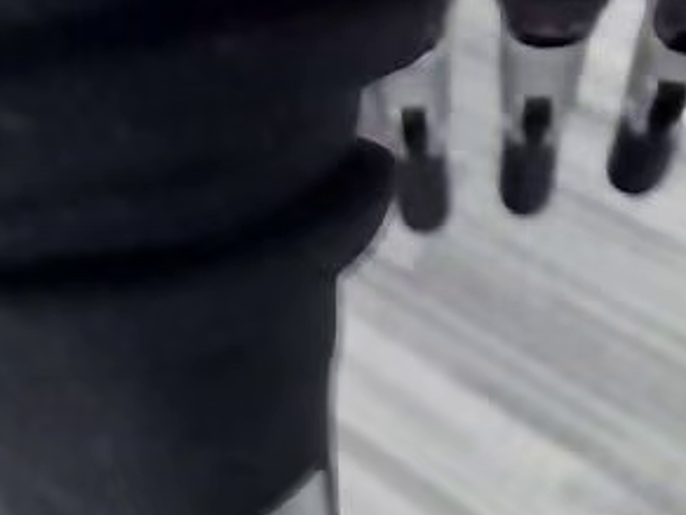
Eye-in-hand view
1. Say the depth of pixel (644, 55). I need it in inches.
5.4 in
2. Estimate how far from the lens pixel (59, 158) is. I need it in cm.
5.1 cm
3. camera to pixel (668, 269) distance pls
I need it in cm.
56.2 cm
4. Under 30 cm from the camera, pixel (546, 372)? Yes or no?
no
